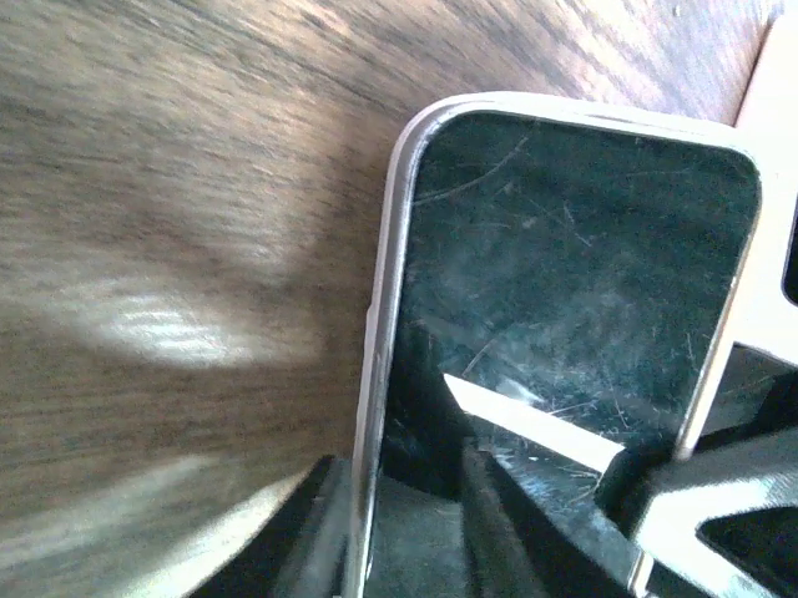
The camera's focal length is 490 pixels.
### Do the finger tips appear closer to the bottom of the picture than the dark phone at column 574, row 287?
Yes.

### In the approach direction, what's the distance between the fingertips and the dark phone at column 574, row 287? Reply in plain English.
Around 0.015 metres to go.

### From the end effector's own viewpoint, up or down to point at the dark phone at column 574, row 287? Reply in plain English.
Up from the camera's view.

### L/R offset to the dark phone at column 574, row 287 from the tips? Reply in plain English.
Probably 0.032 metres right.

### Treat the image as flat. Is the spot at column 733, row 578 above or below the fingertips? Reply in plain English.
The spot at column 733, row 578 appears below the fingertips in the image.

